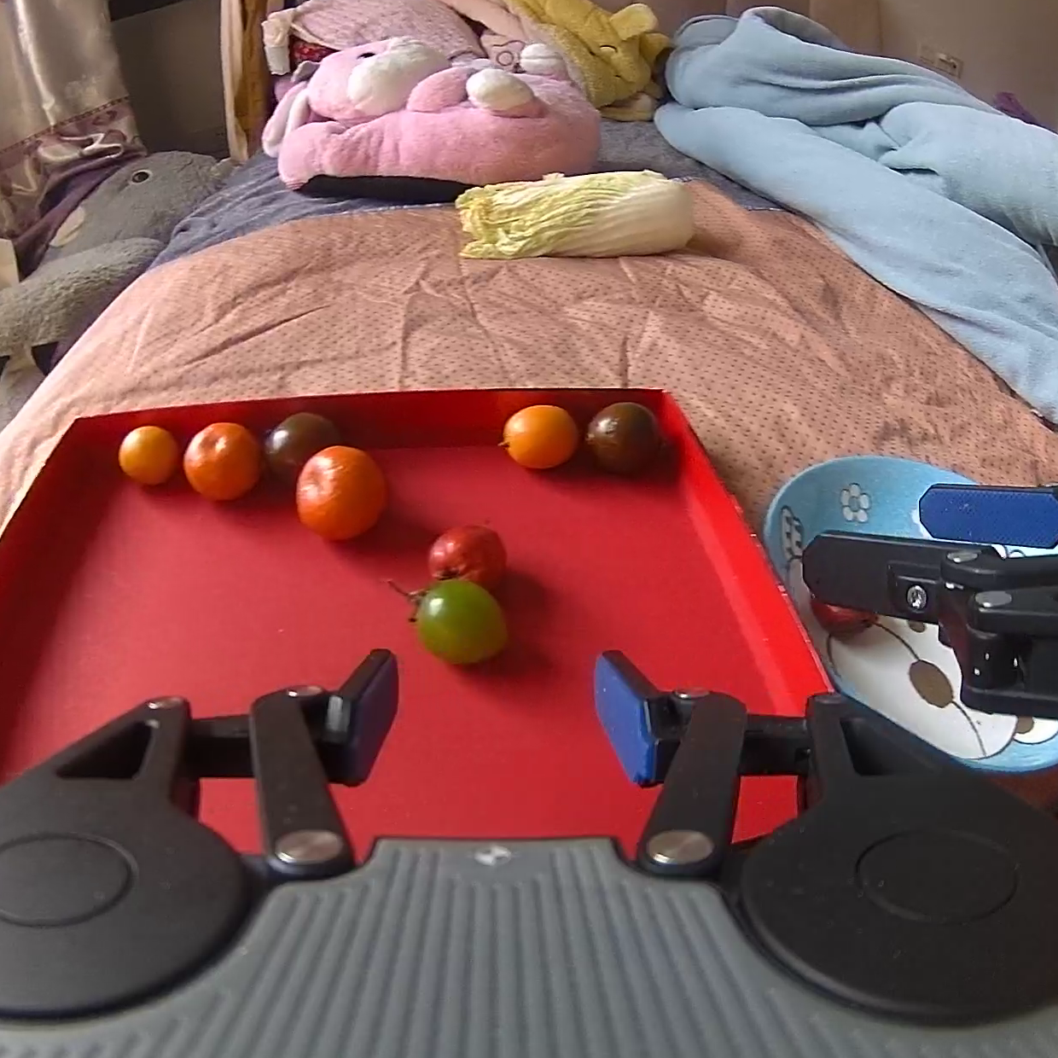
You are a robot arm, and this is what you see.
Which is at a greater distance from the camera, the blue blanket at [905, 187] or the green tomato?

the blue blanket

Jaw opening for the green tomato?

~3.1 centimetres

